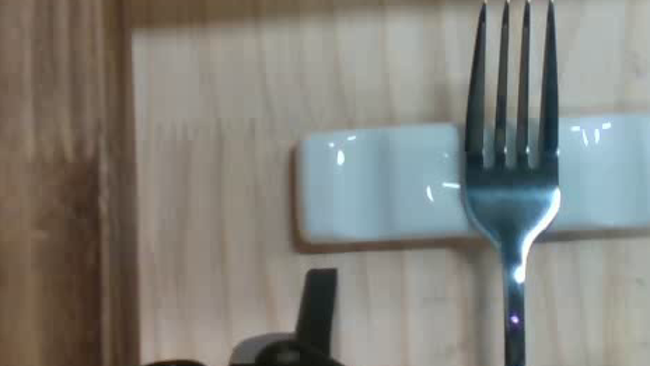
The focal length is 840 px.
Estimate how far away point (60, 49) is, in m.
0.154
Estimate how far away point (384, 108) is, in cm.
26.7
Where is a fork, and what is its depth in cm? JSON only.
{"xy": [513, 197], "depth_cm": 24.4}
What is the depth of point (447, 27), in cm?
27.1
